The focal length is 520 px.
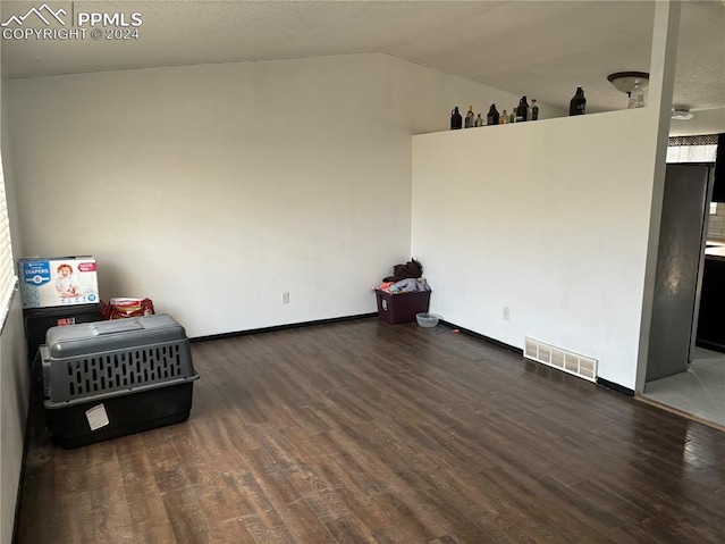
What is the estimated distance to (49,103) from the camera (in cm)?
403

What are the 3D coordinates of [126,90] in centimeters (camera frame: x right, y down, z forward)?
(-194, -149, 428)

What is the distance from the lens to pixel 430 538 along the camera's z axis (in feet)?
7.23

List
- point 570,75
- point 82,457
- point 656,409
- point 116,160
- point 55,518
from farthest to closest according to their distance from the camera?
point 570,75
point 116,160
point 656,409
point 82,457
point 55,518

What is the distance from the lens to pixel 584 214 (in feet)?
12.6

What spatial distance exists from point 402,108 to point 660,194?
291 centimetres

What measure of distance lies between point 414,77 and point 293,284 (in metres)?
2.55

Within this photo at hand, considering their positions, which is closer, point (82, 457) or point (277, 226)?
point (82, 457)

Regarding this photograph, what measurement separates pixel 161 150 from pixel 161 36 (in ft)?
4.73

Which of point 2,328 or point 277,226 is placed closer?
point 2,328

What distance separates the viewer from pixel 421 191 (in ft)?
18.3

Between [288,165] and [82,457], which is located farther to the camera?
[288,165]

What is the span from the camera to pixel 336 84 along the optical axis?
5153 mm

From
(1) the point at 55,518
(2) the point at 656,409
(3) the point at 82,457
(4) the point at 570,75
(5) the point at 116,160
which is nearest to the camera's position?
(1) the point at 55,518

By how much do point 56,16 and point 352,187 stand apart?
3287 millimetres

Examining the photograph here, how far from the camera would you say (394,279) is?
5.53m

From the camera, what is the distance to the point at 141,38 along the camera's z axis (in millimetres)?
3101

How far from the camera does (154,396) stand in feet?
10.2

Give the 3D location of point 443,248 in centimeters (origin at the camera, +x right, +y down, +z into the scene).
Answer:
(83, -24, 535)

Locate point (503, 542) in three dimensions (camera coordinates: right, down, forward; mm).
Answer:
(591, 1134, 2185)

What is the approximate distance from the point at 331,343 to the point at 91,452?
2283 mm

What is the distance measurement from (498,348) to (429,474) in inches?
86.9

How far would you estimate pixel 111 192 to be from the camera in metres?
4.33
